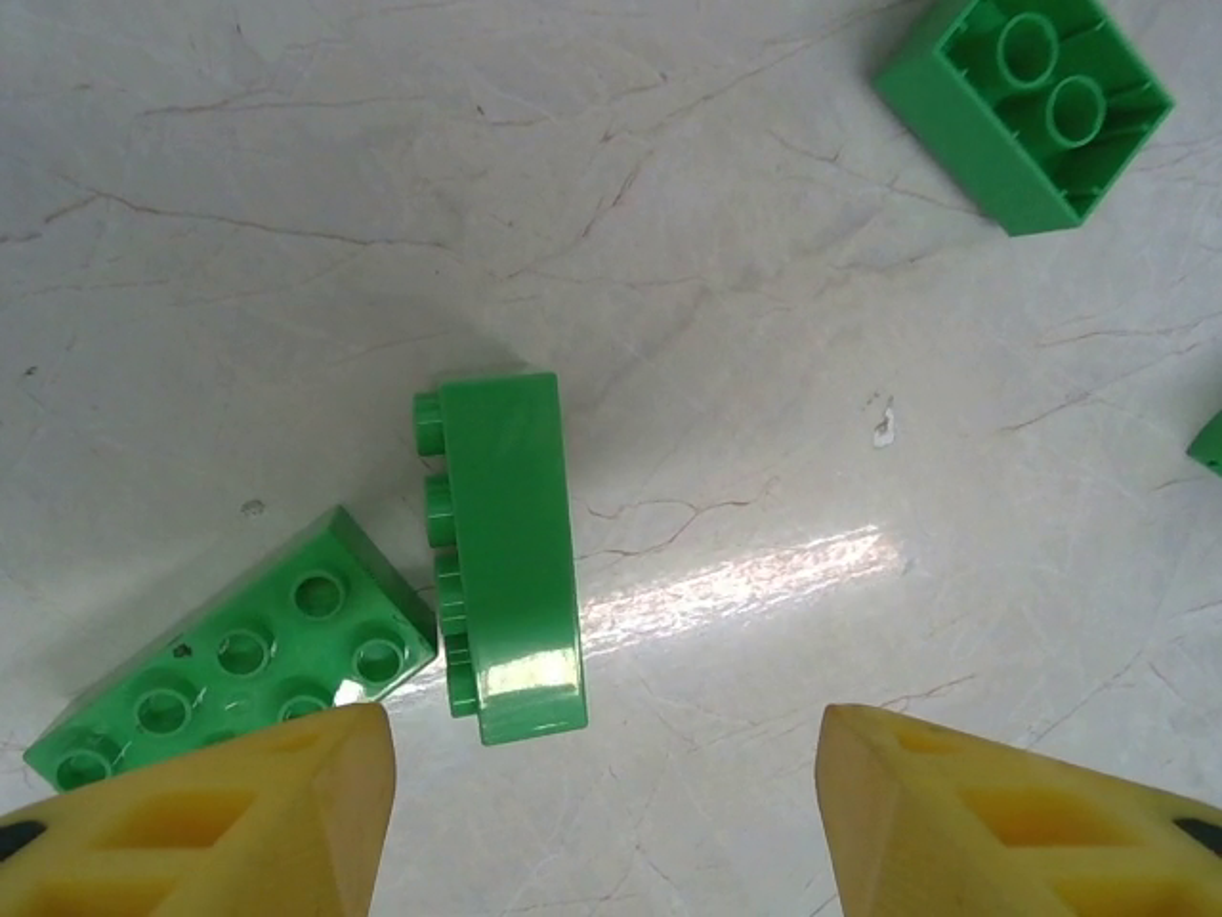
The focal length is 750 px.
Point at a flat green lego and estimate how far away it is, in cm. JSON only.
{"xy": [239, 660], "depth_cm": 12.9}
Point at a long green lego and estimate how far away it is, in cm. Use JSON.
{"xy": [501, 554], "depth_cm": 12.5}
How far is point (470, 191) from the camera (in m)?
0.143
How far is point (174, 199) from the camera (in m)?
0.132
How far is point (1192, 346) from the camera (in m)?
0.189
